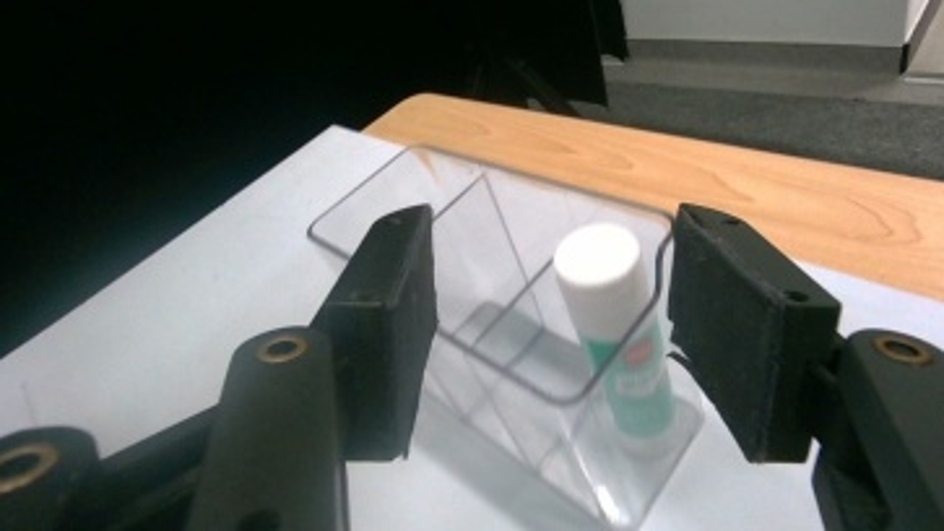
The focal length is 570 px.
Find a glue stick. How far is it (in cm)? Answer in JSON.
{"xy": [599, 256], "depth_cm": 16.0}
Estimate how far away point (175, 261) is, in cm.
42.8
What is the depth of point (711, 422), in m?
0.214
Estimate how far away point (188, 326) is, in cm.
36.2
